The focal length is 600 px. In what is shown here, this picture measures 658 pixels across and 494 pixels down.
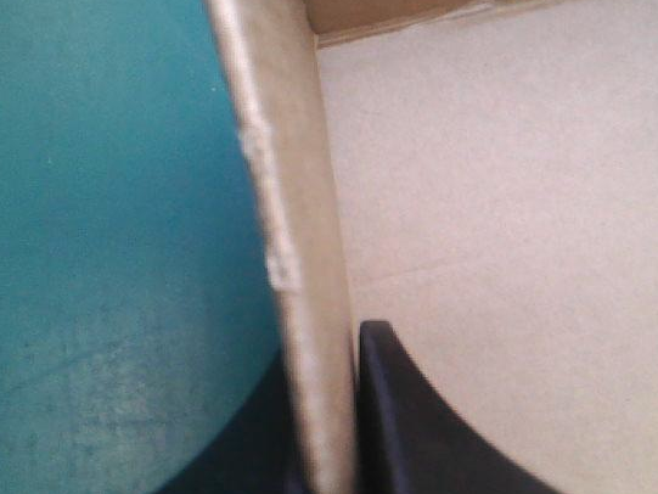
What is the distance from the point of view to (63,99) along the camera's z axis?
192mm

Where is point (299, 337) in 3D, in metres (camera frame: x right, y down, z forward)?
(-0.004, 0.014, 0.092)

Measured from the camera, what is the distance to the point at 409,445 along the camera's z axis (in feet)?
0.249

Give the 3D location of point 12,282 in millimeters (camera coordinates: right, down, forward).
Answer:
(-100, 11, 194)

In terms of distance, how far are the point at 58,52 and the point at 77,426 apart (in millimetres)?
118

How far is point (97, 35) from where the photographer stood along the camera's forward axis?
19.1 cm

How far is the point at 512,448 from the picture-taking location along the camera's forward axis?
0.560 ft

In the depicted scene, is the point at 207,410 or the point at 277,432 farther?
the point at 207,410

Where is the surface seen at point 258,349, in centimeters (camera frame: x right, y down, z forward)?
(-2.2, 3.1, 18.7)

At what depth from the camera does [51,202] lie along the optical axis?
0.193 meters

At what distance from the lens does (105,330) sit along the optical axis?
0.628 feet

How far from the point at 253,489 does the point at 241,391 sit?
0.123m

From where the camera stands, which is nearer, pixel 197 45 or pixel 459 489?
pixel 459 489

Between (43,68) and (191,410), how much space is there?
4.65 inches

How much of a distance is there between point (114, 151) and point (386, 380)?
134 millimetres

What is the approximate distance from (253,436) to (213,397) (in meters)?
0.114

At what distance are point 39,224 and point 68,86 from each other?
0.045 meters

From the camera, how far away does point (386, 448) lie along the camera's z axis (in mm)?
77

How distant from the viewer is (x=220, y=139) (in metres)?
0.188

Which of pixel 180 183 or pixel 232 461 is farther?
pixel 180 183

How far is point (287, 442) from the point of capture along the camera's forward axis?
0.255 ft
